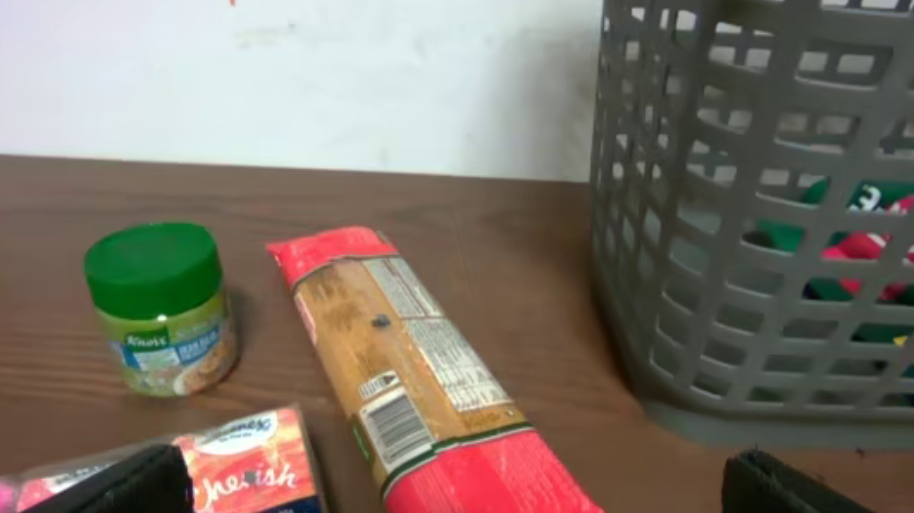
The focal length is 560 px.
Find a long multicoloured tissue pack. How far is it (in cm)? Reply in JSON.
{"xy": [259, 503], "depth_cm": 21.0}
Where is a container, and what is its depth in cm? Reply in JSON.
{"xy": [152, 264], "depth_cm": 29.1}
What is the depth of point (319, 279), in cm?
38.4
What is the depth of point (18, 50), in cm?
55.0
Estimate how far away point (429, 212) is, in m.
0.539
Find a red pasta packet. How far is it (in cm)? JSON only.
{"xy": [493, 512], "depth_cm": 23.9}
